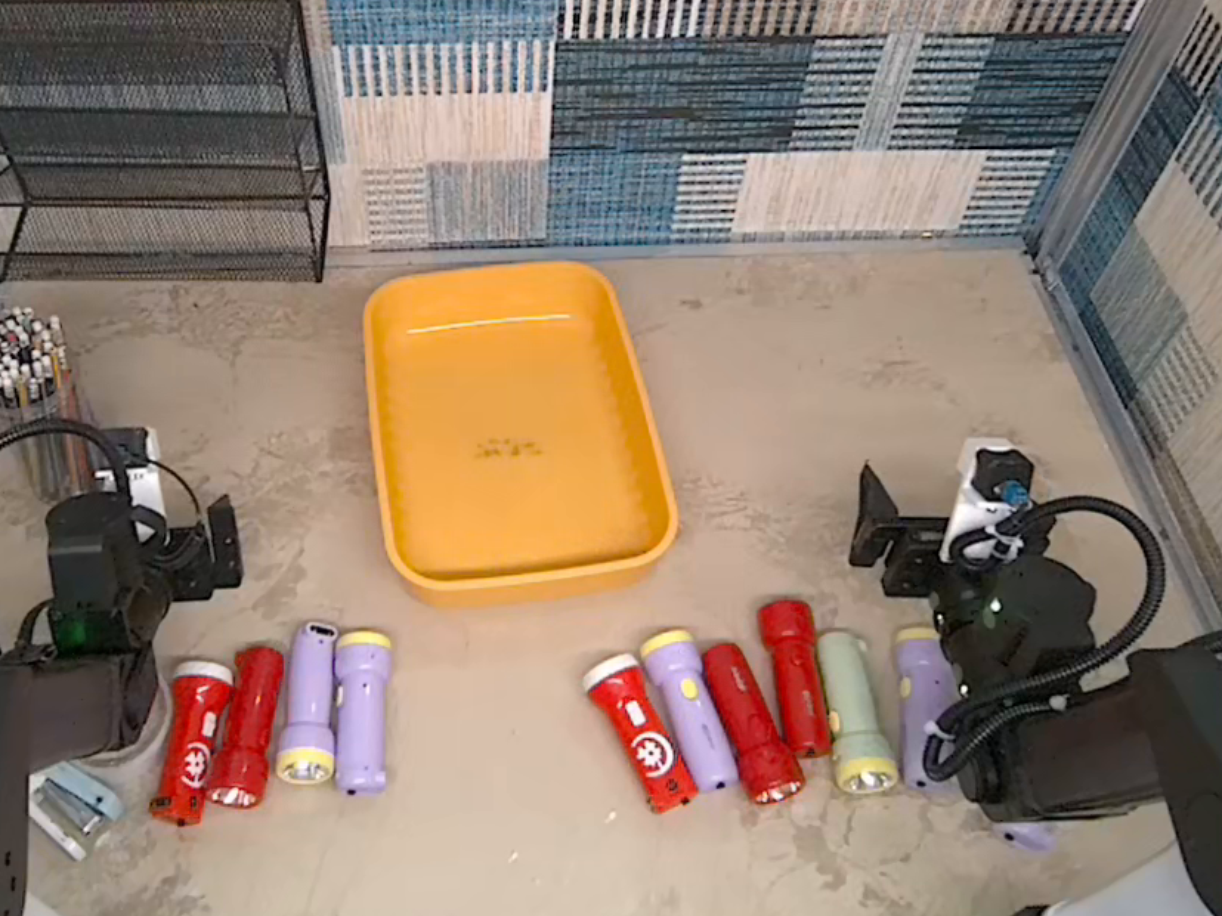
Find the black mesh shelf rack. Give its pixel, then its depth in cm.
(101, 115), 111.7 cm
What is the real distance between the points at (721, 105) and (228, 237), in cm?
54.8
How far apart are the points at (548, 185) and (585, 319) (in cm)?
17.2
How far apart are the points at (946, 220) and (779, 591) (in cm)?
51.8
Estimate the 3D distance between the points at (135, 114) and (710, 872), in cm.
85.9
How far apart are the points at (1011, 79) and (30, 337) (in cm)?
94.9
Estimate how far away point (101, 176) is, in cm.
117.7
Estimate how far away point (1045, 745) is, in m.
0.67
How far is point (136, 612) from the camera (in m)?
0.78
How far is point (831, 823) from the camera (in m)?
0.85
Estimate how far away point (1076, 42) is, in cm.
107.4
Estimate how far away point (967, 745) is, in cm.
72.4
